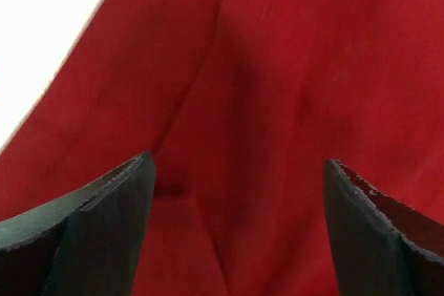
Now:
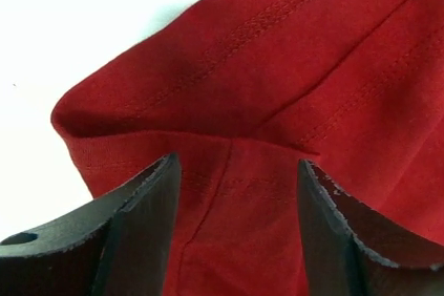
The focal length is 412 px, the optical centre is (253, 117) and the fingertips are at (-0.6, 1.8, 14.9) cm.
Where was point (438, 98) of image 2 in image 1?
[272, 119]
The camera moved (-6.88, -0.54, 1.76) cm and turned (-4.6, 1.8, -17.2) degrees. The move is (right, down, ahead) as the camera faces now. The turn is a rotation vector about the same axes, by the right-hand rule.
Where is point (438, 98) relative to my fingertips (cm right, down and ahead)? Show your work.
In image 1: (272, 119)
Lens distortion: small
Without the rotation = (272, 119) rotated by (4.6, -1.8, 17.2) degrees = (263, 90)
Disparity in x = 263 − 438 = -175 px
Pixels from centre = 263 − 253 = 10 px
Depth = (focal length × move right − pixels from centre × move ahead) ÷ disparity = (412 × (-6.88) − 10 × 1.76) ÷ (-175) = (-2834.56 − 17.6) ÷ (-175) = -2852.16 ÷ (-175) = 16.3 cm
Right of the camera = (x − centre x) × depth ÷ focal length = (438 − 253) × 16.3 ÷ 412 = 7.3 cm
Down from the camera = (y − centre y) × depth ÷ focal length = (98 − 117) × 16.3 ÷ 412 = -0.8 cm
From the fingertips = (right, down, depth) − fingertips = (7.3, -0.8, 16.3) − (-0.6, 1.8, 14.9) = (7.9, -2.6, 1.4) cm
Between the fingers? no
